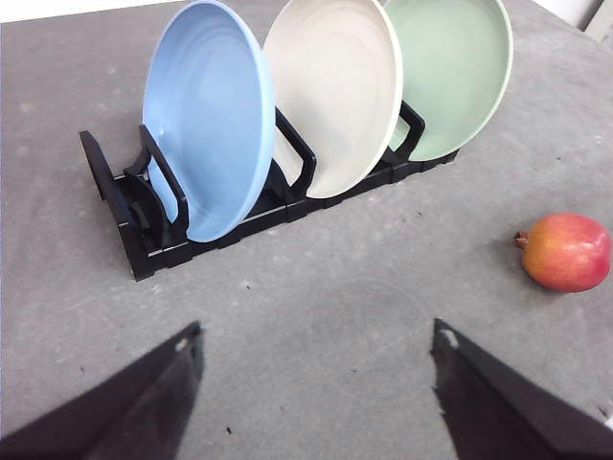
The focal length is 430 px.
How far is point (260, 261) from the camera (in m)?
0.429
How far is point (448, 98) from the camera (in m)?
0.496
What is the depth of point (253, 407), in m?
0.345
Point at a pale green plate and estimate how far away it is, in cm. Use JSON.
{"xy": [456, 42], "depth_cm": 48.2}
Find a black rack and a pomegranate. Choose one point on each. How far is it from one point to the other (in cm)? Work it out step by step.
Black rack: at (156, 243), depth ≈ 39.7 cm
Pomegranate: at (567, 244), depth ≈ 41.5 cm
Difference across the image ≈ 38.4 cm
Depth difference = 41.5 - 39.7 = 1.8 cm
Distance = sqrt(difference across the image^2 + depth difference^2) = sqrt(38.4^2 + 1.8^2) = 38.4 cm
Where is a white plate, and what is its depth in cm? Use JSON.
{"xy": [332, 50], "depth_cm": 43.1}
